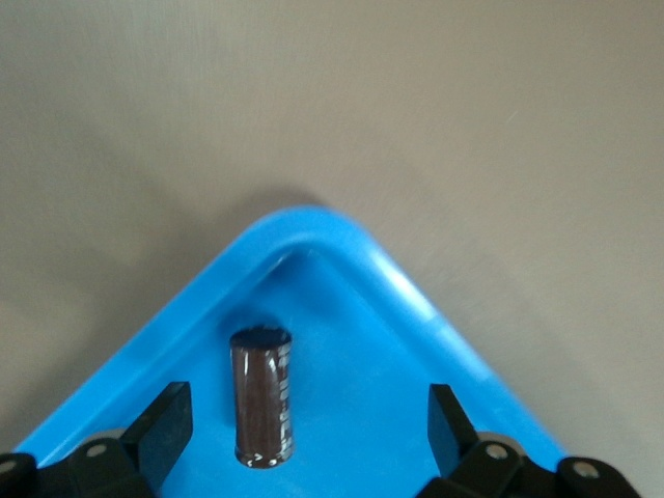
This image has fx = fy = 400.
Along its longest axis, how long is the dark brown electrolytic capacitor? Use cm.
Approx. 6.8 cm
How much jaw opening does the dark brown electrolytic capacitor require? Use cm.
Approx. 2.6 cm
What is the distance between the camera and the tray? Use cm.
Approx. 16.9 cm
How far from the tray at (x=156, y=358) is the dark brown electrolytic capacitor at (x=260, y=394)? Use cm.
Approx. 5.0 cm
